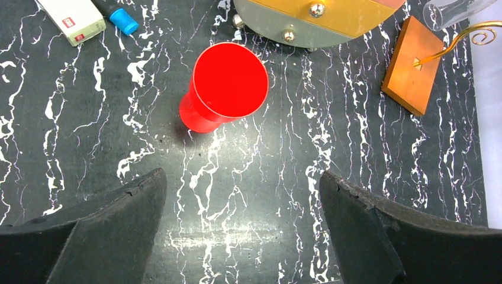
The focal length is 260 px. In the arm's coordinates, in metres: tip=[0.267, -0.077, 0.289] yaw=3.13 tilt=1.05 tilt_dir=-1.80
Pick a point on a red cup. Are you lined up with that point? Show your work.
Red cup: at (225, 96)
Where the gripper would land if lowered vertically: (183, 177)
Gap right in the picture ~ 0.044 m
Gap up in the picture ~ 0.113 m
Picture right, in the arm's axes = (cos(yaw), sin(yaw)) = (cos(3.13), sin(3.13)) = (-1.000, 0.012)
Picture up, in the arm's axes = (-sin(yaw), cos(yaw)) = (-0.012, -1.000)
Move = gap right * picture right + gap up * picture up = 0.044 * (-1.000, 0.012) + 0.113 * (-0.012, -1.000) = (-0.045, -0.112) m
New position = tip + move = (0.267, -0.077) + (-0.045, -0.112) = (0.222, -0.189) m
Distance to move = sqrt((-0.045)**2 + (-0.112)**2) = 0.121 m
Lined up (within 0.02 m)? 0.121 >= 0.02, so no
